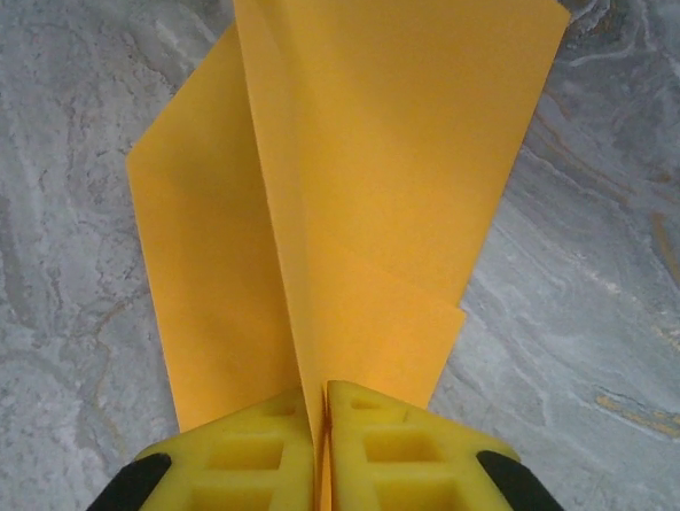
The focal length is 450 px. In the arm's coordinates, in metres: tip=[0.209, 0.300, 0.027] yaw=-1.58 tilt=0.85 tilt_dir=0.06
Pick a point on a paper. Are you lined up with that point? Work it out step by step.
Paper: at (380, 86)
Going straight down, the gripper lands at: (327, 407)
Gap right in the picture ≈ 0.017 m
Gap up in the picture ≈ 0.087 m
Picture right, in the arm's axes = (cos(yaw), sin(yaw)) = (cos(-1.58), sin(-1.58)) = (-0.009, -1.000)
Picture up, in the arm's axes = (-sin(yaw), cos(yaw)) = (1.000, -0.009)
Move = gap right × picture right + gap up × picture up = 0.017 × (-0.009, -1.000) + 0.087 × (1.000, -0.009) = (0.087, -0.018) m
Goal = tip + move = (0.209, 0.300) + (0.087, -0.018) = (0.296, 0.282) m
Length of the move = √(0.087² + (-0.018)²) = 0.089 m
Lined up (within 0.02 m)? 0.089 ≥ 0.02, so no
